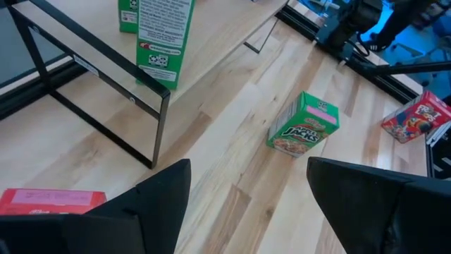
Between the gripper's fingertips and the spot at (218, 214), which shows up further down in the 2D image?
The spot at (218, 214) is further down in the 2D image.
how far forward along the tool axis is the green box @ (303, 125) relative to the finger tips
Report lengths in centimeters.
Approx. 25.6 centimeters.
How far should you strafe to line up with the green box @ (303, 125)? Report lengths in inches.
It's 4.4 inches right.
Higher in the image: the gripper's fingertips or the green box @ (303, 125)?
The green box @ (303, 125) is higher in the image.
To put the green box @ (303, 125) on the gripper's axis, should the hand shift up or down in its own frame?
Move the gripper down.
